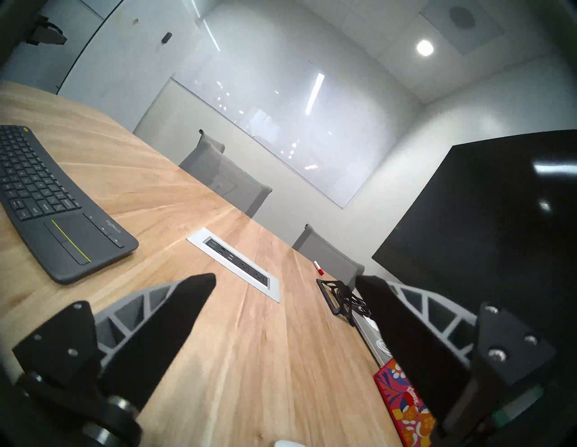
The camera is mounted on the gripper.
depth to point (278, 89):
2.57 m.
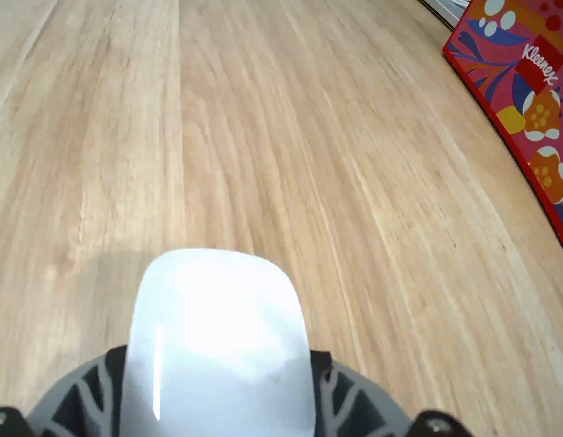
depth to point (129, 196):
0.15 m.
